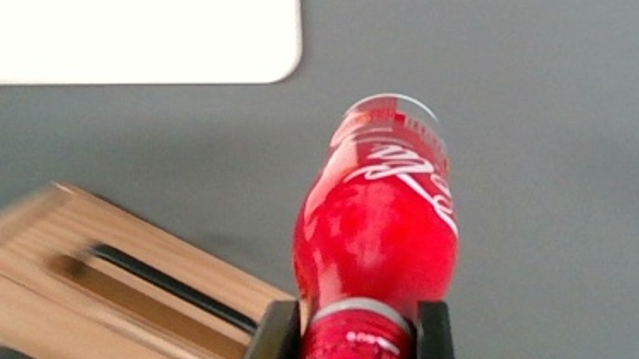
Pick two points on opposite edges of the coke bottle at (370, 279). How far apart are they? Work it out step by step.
Physical size: about 4.0 cm
Edges: (293, 259), (441, 299)
Size in the image = sqrt((441 - 293)^2 + (299 - 259)^2) = 153 px
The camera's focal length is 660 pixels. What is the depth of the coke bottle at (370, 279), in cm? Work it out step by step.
Depth = focal length * physical size / size in the image = 660 * 4.0 / 153 = 17.3 cm
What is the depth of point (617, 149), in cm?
60.9
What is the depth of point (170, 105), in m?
0.608
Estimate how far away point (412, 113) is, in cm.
24.2
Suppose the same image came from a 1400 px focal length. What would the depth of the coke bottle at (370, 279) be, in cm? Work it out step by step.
Depth = focal length * physical size / size in the image = 1400 * 4.0 / 153 = 36.6 cm
